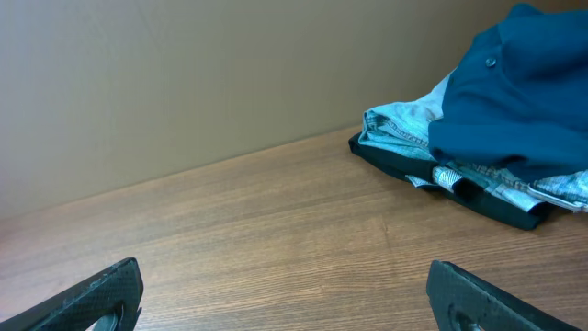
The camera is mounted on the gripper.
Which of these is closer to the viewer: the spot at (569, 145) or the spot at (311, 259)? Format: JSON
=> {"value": "spot at (569, 145)"}
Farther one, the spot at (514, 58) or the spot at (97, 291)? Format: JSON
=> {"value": "spot at (514, 58)"}
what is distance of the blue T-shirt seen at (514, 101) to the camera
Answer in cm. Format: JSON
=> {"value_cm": 27.8}
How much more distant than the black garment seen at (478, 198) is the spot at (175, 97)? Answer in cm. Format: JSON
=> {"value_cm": 27.3}
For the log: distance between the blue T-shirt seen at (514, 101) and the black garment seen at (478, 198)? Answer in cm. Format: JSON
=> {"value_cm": 10.1}
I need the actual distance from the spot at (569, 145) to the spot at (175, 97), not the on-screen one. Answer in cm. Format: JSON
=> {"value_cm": 58.0}
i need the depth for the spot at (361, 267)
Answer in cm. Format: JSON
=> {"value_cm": 30.3}
